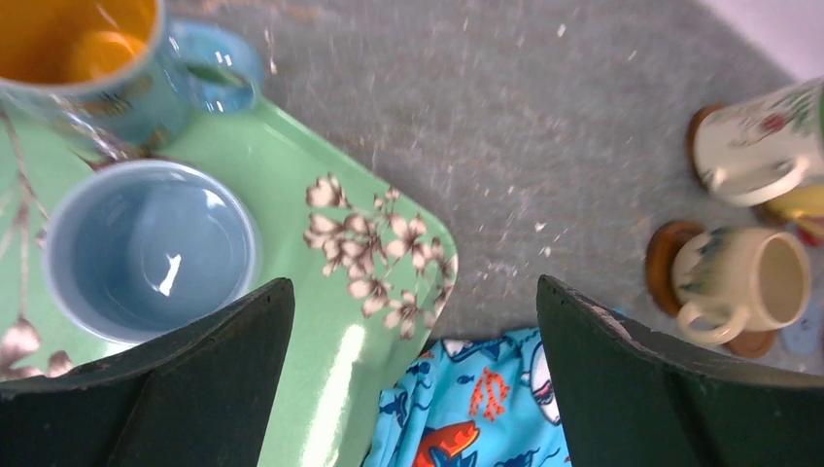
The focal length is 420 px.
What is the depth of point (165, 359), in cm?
7.9
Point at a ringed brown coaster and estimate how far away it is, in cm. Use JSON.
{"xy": [750, 344], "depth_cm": 49.2}
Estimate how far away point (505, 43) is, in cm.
39.5
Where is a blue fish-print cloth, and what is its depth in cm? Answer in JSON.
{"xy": [467, 415], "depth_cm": 32.2}
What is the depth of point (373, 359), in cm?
32.5
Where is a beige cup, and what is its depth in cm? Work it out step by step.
Position in the image: (742, 265)
Edges: (734, 228), (748, 330)
Apparent size = sqrt((748 - 734)**2 + (330 - 228)**2) = 103 px
Real size ~ 9.5 cm
Depth = focal length * real size / apparent size = 420 * 9.5 / 103 = 38.7 cm
